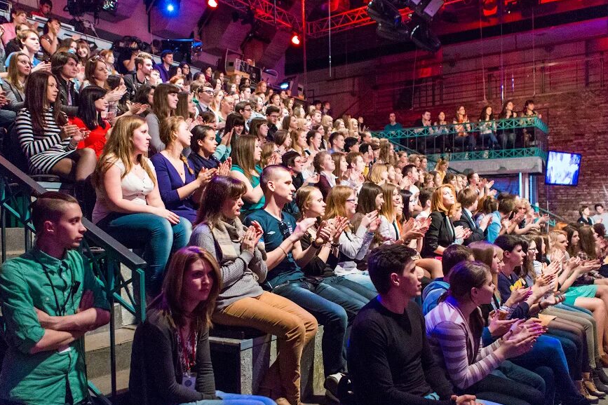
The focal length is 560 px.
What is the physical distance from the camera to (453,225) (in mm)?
5939

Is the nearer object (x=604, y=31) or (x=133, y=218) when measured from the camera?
(x=133, y=218)

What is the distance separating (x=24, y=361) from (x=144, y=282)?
0.58 m

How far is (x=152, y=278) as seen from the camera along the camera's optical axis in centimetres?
310

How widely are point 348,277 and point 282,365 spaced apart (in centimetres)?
134

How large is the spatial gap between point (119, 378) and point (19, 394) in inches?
36.5

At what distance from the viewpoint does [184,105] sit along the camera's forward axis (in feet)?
15.5

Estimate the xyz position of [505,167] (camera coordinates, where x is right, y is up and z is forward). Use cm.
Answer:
(458, 78, 1285)

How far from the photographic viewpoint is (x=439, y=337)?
264 centimetres

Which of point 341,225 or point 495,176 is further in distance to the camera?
point 495,176

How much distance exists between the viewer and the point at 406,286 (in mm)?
2403

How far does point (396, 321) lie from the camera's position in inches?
94.5

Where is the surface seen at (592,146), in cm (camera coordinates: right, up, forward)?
(708, 138, 1390)

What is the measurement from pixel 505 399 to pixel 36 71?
3460 mm

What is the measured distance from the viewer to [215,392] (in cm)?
237

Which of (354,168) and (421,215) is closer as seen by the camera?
(421,215)

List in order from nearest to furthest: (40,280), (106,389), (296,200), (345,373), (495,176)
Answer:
(40,280), (106,389), (345,373), (296,200), (495,176)

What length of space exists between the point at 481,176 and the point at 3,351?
11.8 m

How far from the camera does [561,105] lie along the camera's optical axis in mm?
14389

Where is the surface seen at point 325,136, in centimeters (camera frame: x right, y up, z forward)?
(34, 106, 916)

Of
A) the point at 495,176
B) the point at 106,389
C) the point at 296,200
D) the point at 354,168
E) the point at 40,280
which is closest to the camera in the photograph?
the point at 40,280

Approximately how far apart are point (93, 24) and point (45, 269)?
11.5m

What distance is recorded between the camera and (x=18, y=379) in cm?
202
